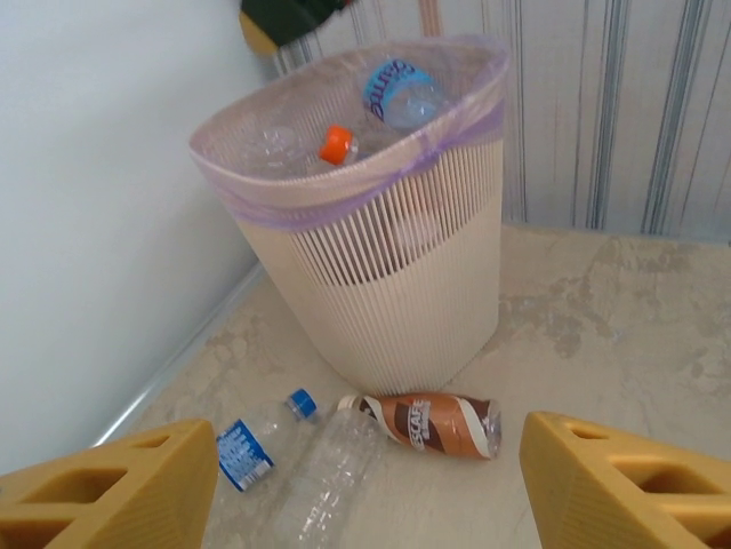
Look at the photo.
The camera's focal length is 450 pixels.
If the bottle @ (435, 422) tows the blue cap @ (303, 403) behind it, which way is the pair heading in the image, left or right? Right.
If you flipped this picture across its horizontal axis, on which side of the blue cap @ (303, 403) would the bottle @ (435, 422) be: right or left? Right.
